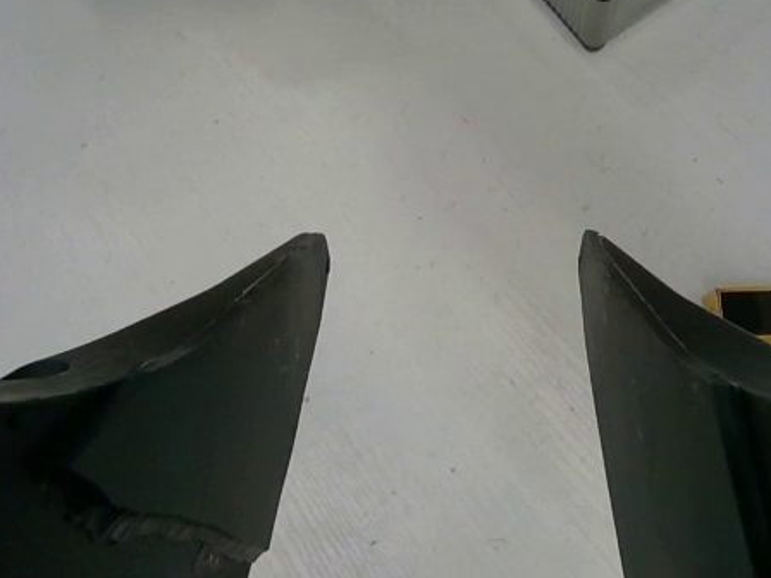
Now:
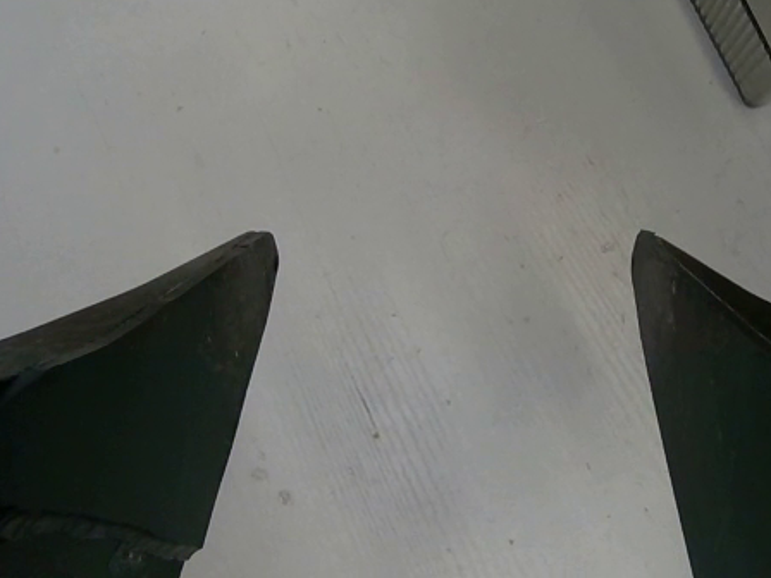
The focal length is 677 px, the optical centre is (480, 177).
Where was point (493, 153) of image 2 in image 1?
[378, 129]
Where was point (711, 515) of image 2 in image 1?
on the gripper
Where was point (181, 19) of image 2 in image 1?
[77, 69]
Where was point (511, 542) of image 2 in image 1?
[453, 470]
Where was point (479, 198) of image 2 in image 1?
[371, 168]
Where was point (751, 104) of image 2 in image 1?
[591, 48]
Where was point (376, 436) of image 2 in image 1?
[306, 400]
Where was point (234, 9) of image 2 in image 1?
[127, 52]
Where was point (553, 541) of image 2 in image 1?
[491, 459]
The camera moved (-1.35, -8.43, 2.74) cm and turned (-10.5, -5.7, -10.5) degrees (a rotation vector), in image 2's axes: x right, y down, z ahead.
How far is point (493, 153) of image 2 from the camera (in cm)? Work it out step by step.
Same point in image 1: (378, 129)
Lens distortion: small
With the camera's turn undone = (378, 129) rotated by (10.5, 5.7, 10.5) degrees = (466, -9)
Disparity in y = -9 - 153 = -162 px
Pixels from centre = -9 - 177 = -186 px
Depth = (focal length * move down - pixels from centre * move ahead) / disparity = (677 * (-8.43) - (-186) * 2.74) / (-162) = (-5707.11 - (-509.64)) / (-162) = -5197.47 / (-162) = 32.1 cm
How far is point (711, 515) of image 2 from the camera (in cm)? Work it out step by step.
Same point in image 1: it moves with the camera, so can't triangulate
Depth ~ 10.2 cm
